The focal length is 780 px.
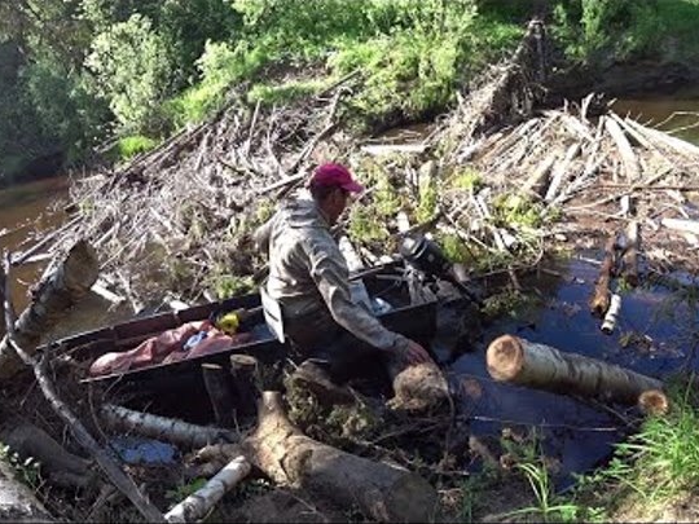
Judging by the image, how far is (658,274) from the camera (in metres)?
8.54

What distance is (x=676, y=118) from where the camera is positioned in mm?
16109

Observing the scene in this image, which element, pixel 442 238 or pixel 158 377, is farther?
pixel 442 238

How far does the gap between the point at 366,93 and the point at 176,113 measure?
5.87 metres

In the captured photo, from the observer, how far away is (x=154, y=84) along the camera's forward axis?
2076 centimetres

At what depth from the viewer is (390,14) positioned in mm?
19751

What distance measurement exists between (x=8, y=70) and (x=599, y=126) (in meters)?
21.8

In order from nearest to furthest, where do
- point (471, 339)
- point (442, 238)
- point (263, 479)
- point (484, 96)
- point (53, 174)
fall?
point (263, 479), point (471, 339), point (442, 238), point (484, 96), point (53, 174)

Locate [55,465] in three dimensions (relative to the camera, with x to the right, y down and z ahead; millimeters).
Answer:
(-2139, 1476, 5553)

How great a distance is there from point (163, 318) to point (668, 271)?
214 inches

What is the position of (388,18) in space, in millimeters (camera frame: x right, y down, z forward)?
(995, -6166, 19734)

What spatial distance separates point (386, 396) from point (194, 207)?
19.8 feet

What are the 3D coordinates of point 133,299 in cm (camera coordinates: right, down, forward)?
(-281, 49, 1000)

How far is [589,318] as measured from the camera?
8012mm

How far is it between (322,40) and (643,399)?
16.4 m

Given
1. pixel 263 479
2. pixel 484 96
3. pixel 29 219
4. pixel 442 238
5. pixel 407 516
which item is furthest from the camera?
pixel 29 219

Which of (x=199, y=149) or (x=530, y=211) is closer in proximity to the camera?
(x=530, y=211)

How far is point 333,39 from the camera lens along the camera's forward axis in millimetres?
19938

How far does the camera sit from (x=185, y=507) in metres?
4.46

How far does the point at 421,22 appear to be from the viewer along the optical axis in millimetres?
17775

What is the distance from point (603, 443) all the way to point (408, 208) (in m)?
5.21

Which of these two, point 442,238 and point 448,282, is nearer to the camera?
point 448,282

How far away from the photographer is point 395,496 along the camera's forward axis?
14.2ft
